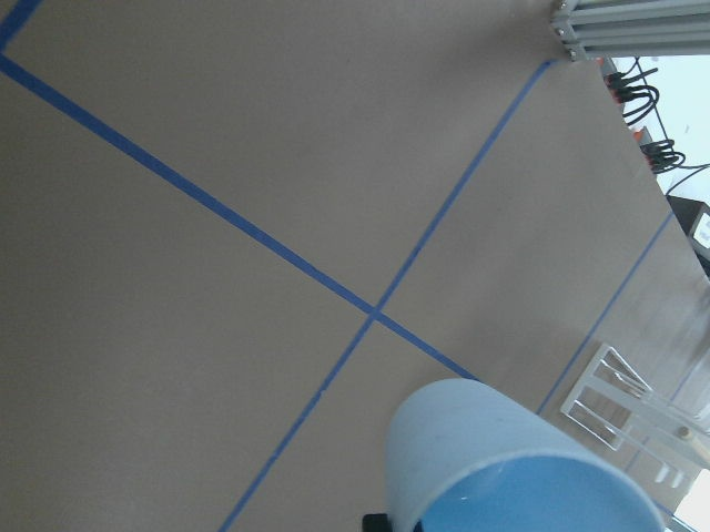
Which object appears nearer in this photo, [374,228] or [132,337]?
[132,337]

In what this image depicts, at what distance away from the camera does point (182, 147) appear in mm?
410

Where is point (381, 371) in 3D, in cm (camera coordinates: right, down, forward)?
(2.9, 11.9, 59.6)

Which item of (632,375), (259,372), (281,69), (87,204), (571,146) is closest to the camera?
(87,204)

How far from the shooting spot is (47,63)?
1.142ft

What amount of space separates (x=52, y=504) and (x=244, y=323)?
0.731ft

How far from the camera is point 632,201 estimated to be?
0.755 m

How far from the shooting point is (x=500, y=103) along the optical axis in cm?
56.7

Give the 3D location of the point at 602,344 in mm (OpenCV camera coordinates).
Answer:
(398, 121, 830)

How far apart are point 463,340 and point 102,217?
439 millimetres

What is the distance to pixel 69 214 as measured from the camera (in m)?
0.382

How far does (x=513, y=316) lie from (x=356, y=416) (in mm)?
253

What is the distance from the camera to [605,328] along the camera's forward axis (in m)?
0.822

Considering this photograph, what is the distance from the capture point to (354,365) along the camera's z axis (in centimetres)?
57.1

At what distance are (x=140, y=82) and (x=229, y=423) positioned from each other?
320 millimetres

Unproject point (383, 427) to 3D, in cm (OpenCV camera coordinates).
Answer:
(3.4, 19.2, 62.5)

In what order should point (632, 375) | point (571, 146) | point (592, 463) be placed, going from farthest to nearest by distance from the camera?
point (632, 375) → point (571, 146) → point (592, 463)

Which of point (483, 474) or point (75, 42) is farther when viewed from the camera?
point (75, 42)

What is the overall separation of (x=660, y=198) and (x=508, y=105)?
37.8 cm

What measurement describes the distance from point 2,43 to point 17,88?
2.8 centimetres

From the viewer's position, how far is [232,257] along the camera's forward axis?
45.9cm

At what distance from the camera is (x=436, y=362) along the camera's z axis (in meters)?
0.639
